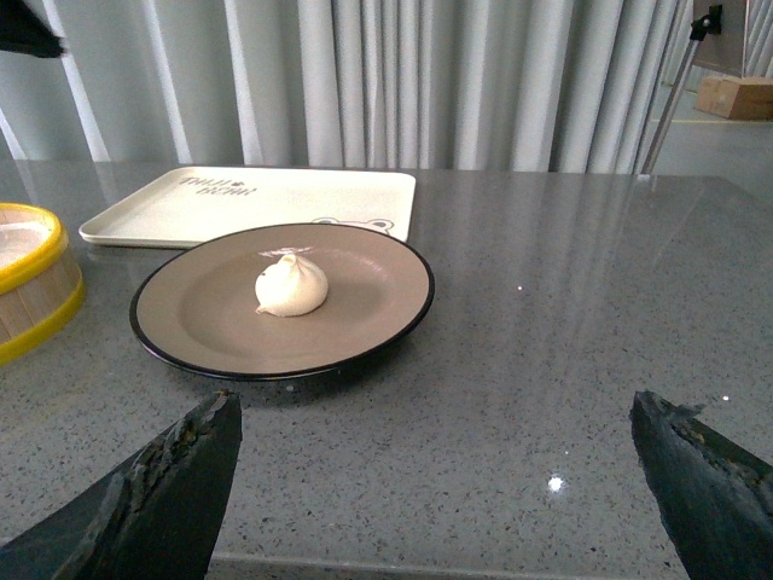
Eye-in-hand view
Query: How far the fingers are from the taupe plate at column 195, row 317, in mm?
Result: 302 mm.
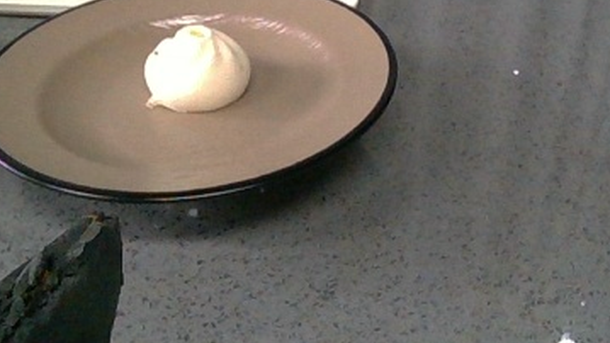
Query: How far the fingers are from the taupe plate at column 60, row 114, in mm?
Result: 300 mm.
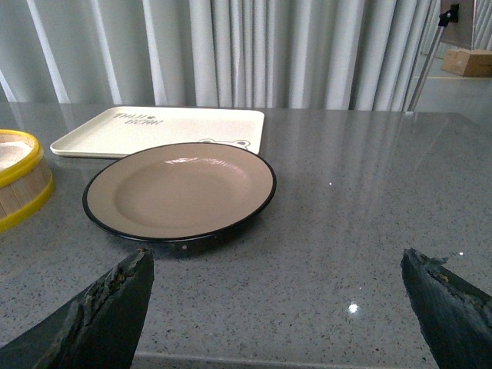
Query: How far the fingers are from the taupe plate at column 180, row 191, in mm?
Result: 318 mm.
